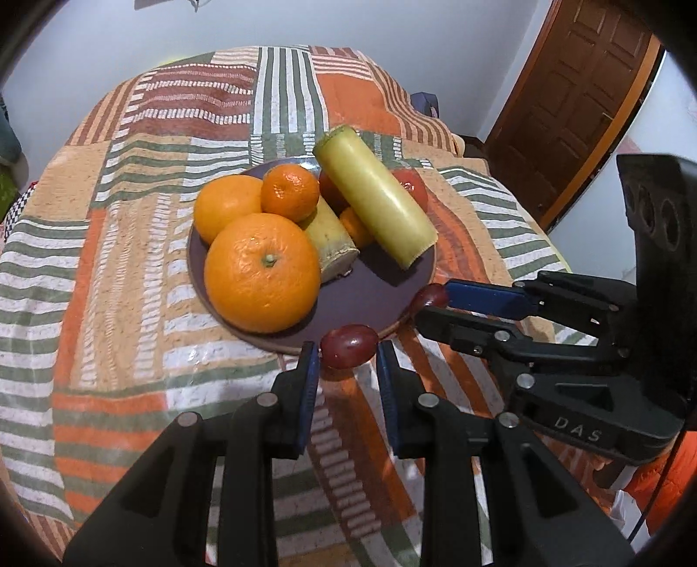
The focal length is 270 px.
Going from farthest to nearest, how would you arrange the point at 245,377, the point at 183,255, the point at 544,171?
the point at 544,171, the point at 183,255, the point at 245,377

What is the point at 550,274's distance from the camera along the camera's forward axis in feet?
0.440

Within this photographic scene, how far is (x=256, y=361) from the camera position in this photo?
0.146 metres

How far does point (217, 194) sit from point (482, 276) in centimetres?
21.9

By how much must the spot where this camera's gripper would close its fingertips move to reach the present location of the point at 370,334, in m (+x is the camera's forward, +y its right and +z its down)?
(-0.014, 0.009, -0.011)

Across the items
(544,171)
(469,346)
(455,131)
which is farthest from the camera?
(455,131)

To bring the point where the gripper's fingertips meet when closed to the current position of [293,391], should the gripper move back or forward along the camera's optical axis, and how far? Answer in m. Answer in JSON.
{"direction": "back", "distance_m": 0.047}

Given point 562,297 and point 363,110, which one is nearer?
point 562,297

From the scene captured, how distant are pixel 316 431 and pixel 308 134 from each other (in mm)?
335

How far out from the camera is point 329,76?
36.7 centimetres

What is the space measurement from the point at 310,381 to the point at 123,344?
0.466ft

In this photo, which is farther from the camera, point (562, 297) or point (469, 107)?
point (469, 107)

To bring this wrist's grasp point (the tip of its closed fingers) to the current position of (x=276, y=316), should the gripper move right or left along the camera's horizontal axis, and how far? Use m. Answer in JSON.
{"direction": "left", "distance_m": 0.036}

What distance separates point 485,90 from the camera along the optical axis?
4.449 ft

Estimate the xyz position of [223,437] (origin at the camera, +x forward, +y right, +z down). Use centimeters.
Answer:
(6.1, -3.6, 4.5)

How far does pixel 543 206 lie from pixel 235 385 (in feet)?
6.679

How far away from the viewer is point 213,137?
0.877 ft

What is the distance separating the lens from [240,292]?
0.119 meters

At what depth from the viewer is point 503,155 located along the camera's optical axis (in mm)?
1623

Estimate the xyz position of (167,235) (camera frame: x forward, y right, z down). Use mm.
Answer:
(186, -153, -38)

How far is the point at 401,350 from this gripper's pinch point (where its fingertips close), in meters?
0.046

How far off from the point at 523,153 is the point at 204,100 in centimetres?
199.9

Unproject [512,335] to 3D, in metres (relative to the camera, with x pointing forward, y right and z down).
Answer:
(0.094, 0.067, 0.022)

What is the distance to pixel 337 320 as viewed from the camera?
169 mm

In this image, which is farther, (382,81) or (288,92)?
(382,81)

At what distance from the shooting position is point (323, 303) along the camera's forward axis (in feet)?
0.582

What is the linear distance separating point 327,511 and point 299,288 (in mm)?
119
